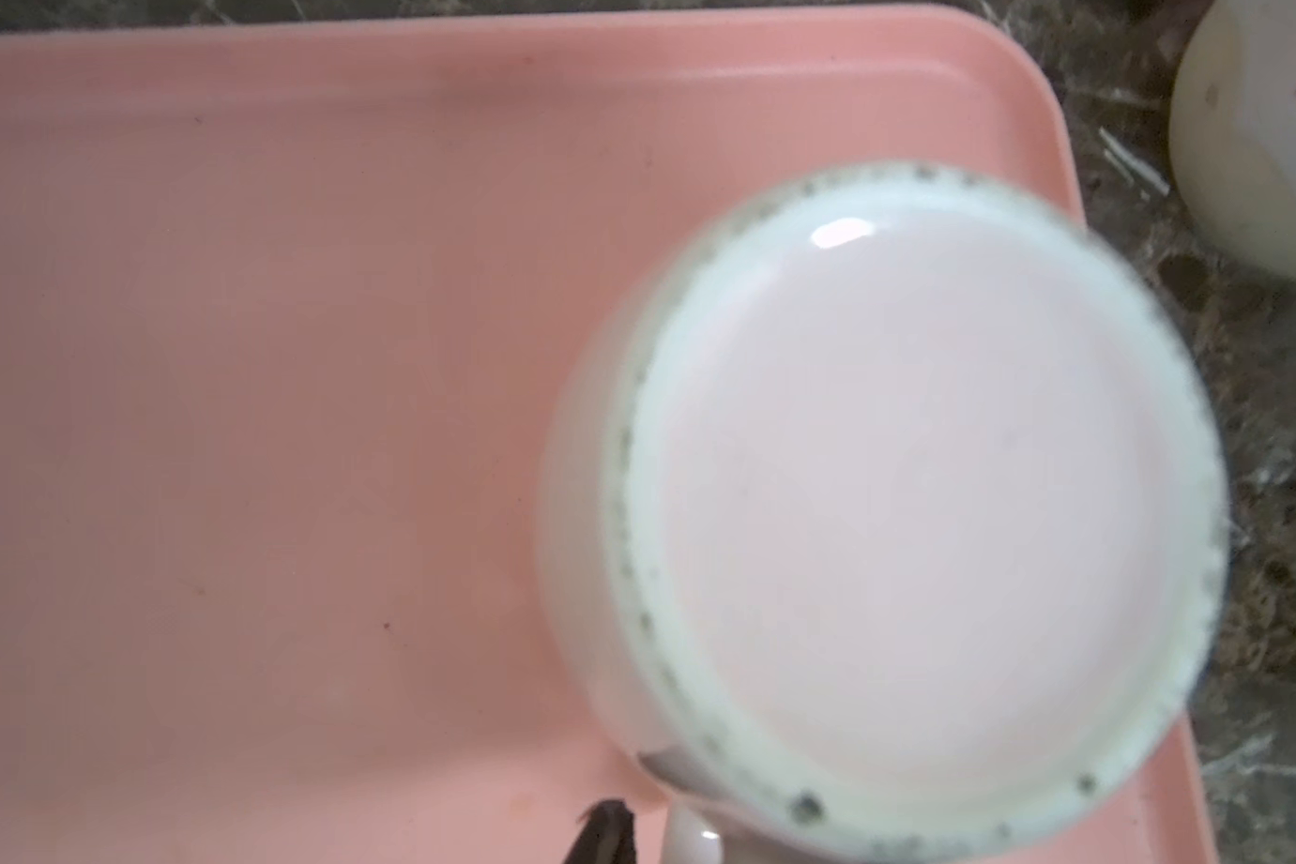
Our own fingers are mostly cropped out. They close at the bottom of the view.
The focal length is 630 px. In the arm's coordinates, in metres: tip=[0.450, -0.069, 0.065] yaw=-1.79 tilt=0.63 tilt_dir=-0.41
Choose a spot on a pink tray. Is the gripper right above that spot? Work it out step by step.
Pink tray: pixel (236, 272)
Where the gripper would land: (734, 842)
Offset right in the image ≈ -0.105 m
Offset up in the image ≈ 0.100 m
Image right, in the arm's axes = (cos(yaw), sin(yaw)) = (cos(-1.79), sin(-1.79)) = (-0.217, -0.976)
Image up, in the arm's axes = (-sin(yaw), cos(yaw)) = (0.976, -0.217)
Move = offset right × image right + offset up × image up = -0.105 × (-0.217, -0.976) + 0.100 × (0.976, -0.217) = (0.120, 0.081) m
Target = tip + move = (0.450, -0.069) + (0.120, 0.081) = (0.570, 0.012) m
Length of the move = √(0.120² + 0.081²) = 0.145 m
Lined up (within 0.02 m)? 0.145 ≥ 0.02, so no
